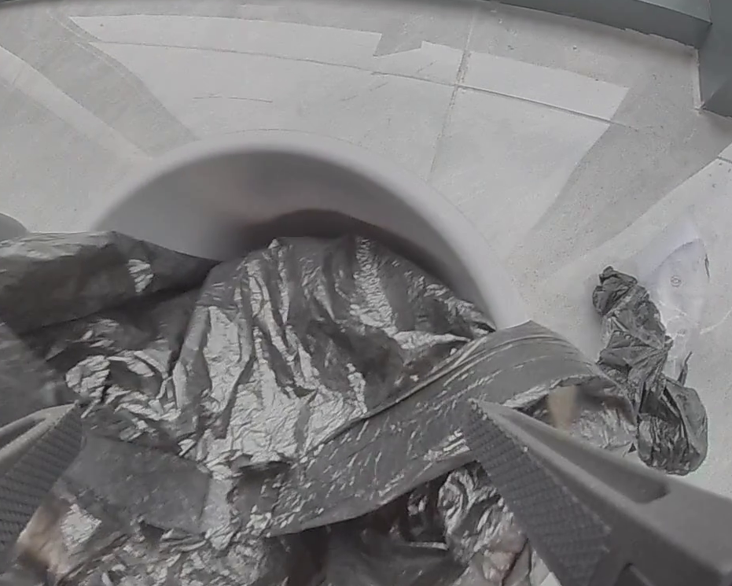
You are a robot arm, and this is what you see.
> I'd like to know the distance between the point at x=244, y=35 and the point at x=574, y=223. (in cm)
44.8 centimeters
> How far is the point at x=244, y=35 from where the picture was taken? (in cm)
44.7 centimeters
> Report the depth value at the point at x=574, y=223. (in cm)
36.8 centimeters
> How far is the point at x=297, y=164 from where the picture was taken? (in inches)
6.3 inches
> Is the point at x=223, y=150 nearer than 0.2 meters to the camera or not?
yep
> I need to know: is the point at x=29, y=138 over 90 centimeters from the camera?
nope
